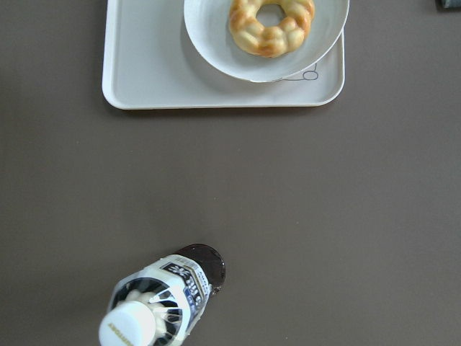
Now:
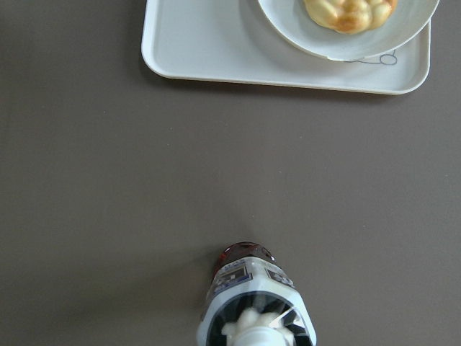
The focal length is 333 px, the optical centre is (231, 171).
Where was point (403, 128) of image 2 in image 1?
[327, 134]
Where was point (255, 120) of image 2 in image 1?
[200, 139]
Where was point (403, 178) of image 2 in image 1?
[329, 177]
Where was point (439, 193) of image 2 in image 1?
[363, 188]
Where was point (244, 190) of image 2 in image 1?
[194, 199]
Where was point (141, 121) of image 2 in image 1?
[106, 148]
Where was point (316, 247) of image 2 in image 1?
[258, 243]
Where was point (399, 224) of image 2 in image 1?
[329, 218]
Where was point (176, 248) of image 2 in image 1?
[141, 252]
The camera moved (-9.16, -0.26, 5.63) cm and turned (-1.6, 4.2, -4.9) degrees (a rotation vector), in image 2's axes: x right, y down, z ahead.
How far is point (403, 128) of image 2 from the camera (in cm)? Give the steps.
In image 1: (327, 134)
Lens distortion: small
With the camera's turn undone = (327, 134) rotated by (1.6, -4.2, 4.9) degrees = (304, 133)
Shift in x = 304 - 403 = -99 px
Pixels from centre = 304 - 231 = 73 px
Depth = (focal length * move right - pixels from centre * move ahead) / shift = (333 * (-9.16) - 73 * 5.63) / (-99) = (-3050.28 - 410.99) / (-99) = -3461.27 / (-99) = 35.0 cm
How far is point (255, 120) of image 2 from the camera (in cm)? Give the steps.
In image 1: (200, 139)
Lens distortion: small
With the camera's turn undone = (200, 139) rotated by (1.6, -4.2, 4.9) degrees = (178, 126)
Shift in x = 178 - 255 = -77 px
Pixels from centre = 178 - 231 = -53 px
Depth = (focal length * move right - pixels from centre * move ahead) / shift = (333 * (-9.16) - (-53) * 5.63) / (-77) = (-3050.28 - (-298.39)) / (-77) = -2751.89 / (-77) = 35.7 cm
